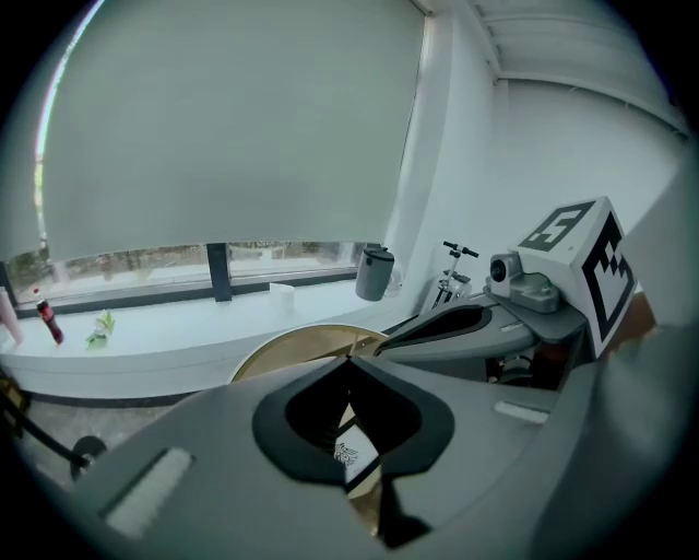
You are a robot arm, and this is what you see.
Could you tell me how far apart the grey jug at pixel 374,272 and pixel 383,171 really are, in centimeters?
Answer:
Looks like 60.5cm.
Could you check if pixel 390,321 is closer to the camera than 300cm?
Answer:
yes
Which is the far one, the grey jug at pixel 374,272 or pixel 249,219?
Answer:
The more distant is the grey jug at pixel 374,272.
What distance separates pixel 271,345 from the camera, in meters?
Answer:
Close to 0.483m.
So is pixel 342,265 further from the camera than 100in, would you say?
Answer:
no
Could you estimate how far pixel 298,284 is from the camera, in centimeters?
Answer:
I'd estimate 97.4cm.
